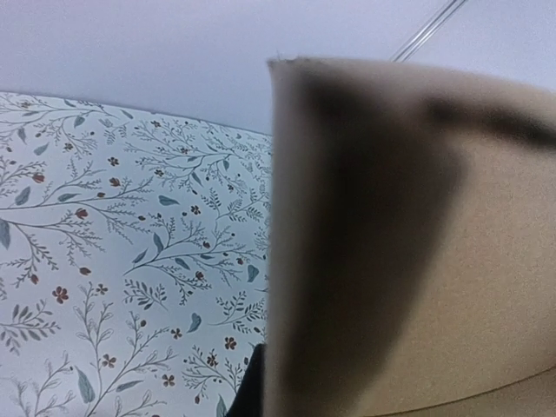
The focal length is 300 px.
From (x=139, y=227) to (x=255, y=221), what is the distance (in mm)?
213

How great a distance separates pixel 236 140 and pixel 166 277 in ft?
1.311

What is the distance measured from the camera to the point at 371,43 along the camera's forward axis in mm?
658

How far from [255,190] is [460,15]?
77.7 cm

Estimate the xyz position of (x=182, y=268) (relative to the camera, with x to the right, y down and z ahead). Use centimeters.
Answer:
(-11.5, 8.0, 35.0)

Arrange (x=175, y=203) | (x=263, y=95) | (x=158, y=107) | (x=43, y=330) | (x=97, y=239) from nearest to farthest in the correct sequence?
(x=43, y=330), (x=97, y=239), (x=175, y=203), (x=158, y=107), (x=263, y=95)

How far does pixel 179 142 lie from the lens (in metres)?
0.506

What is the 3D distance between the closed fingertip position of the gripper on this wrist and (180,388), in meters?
0.227

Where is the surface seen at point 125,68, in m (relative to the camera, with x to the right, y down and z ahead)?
(-0.246, -0.223, 0.410)

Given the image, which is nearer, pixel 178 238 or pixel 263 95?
pixel 178 238

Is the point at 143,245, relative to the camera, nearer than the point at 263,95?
Yes

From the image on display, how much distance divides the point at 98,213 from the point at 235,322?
0.216m

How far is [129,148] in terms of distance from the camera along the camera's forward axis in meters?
0.416

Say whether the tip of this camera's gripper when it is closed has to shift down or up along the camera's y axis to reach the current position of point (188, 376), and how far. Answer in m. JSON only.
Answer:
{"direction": "down", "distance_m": 0.126}

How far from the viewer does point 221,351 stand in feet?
1.011

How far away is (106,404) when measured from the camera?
0.192m

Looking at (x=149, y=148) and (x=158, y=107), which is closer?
(x=149, y=148)

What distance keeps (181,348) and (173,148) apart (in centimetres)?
33.4

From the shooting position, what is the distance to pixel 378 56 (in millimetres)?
714

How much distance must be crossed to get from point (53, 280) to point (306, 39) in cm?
60.2

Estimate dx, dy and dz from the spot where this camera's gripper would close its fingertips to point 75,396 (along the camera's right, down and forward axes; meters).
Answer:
(-0.174, 0.114, 0.085)

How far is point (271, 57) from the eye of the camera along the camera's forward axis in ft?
1.830

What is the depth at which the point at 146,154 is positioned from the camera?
17.06 inches

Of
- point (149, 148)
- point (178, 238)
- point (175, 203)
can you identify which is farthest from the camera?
point (149, 148)

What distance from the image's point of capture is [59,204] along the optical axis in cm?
28.2

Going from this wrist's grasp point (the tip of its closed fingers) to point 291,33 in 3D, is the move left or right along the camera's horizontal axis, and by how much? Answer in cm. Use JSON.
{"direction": "right", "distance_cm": 3.2}

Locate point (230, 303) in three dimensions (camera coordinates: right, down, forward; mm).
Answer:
(-57, 128, 364)
